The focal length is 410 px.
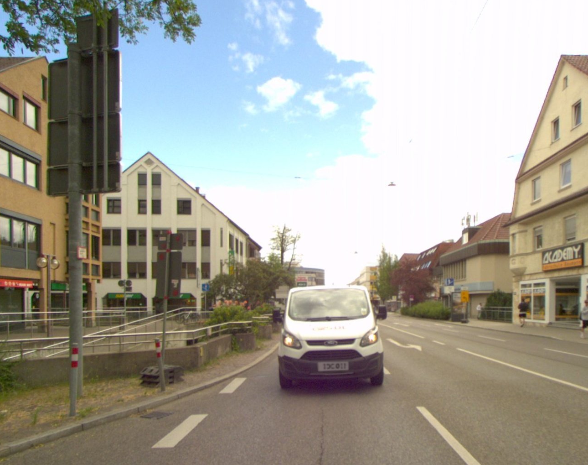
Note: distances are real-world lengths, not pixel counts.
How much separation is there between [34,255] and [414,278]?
46.8 m

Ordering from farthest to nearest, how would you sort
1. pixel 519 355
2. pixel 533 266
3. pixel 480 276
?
pixel 480 276, pixel 533 266, pixel 519 355

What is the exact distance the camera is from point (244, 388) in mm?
8310

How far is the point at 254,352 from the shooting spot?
13292 millimetres

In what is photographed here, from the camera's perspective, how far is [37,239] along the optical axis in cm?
2389

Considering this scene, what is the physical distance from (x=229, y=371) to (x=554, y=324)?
2169 cm

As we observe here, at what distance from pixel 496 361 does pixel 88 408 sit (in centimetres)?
969

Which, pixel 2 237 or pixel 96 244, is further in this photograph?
pixel 96 244

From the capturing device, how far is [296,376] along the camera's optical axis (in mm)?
6724

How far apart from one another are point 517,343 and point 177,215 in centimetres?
3600

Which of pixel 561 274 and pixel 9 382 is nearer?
pixel 9 382

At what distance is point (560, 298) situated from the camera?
1012 inches

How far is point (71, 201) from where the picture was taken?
709 cm

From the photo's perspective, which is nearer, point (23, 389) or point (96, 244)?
point (23, 389)

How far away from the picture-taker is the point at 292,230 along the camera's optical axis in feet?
214

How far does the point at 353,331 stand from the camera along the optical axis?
7.30m

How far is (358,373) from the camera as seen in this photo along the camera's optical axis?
6854mm

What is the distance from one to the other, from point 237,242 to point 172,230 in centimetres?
752

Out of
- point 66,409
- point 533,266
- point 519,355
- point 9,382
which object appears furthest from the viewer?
point 533,266

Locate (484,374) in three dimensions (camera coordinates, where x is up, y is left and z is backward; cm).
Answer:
(-320, -437, -874)

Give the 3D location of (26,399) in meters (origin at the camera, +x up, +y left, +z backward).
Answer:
(-2.86, 4.54, -7.01)

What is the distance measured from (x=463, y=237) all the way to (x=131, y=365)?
4998cm

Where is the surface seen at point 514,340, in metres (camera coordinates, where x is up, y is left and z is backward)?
(-4.72, -9.79, -17.10)
